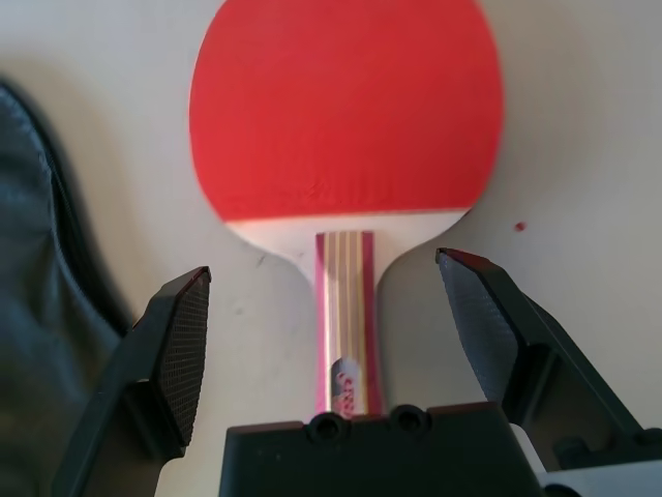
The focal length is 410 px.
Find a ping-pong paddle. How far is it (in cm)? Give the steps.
Position in the image: (348, 116)
Opposite edges: (214, 208), (469, 208)
Span in the image = 469 - 214 = 255 px
Physical span ≈ 12.4 cm
Distance = focal length × physical span / span in the image = 410 × 12.4 / 255 = 19.9 cm
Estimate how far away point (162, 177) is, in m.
0.227
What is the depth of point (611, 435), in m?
0.066
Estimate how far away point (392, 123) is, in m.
0.197
